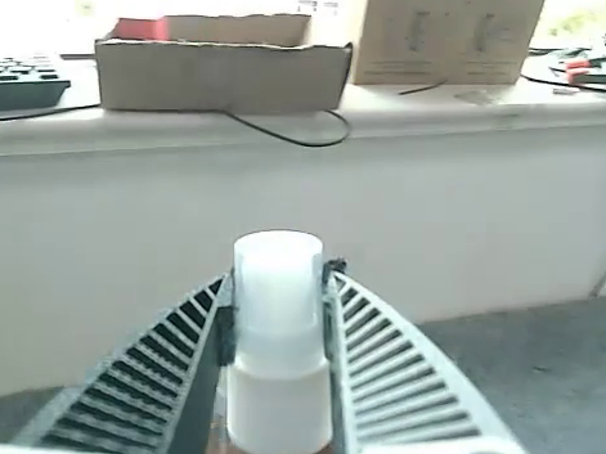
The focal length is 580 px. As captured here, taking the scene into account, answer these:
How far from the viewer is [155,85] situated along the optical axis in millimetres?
420

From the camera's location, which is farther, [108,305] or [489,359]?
[489,359]

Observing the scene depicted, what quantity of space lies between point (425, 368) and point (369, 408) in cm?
1.3

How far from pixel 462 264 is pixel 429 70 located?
22.8 centimetres

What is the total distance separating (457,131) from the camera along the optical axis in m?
0.573

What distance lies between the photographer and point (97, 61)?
40.5cm

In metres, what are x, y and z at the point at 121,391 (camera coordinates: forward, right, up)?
(0.098, -0.031, -0.028)

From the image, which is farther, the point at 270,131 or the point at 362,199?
the point at 362,199

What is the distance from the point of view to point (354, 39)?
1.730 feet

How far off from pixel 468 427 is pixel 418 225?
53.9cm

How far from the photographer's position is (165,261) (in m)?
0.521

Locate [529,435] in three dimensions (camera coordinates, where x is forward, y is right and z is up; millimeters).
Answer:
(552, 203, -187)

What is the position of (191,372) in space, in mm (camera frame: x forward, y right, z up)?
(104, -20, -26)

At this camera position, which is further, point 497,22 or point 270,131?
point 497,22

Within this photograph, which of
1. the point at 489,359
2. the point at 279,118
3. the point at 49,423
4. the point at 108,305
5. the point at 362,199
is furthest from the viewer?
the point at 489,359

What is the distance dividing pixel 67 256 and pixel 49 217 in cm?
3.9

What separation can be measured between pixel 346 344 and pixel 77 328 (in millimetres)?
462

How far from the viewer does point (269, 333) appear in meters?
0.130

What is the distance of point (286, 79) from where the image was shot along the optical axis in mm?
433

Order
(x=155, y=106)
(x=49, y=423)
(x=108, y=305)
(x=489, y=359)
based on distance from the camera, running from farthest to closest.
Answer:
(x=489, y=359) → (x=108, y=305) → (x=155, y=106) → (x=49, y=423)

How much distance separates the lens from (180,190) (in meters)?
0.496

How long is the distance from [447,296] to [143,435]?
0.622 m

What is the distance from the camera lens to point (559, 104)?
582mm
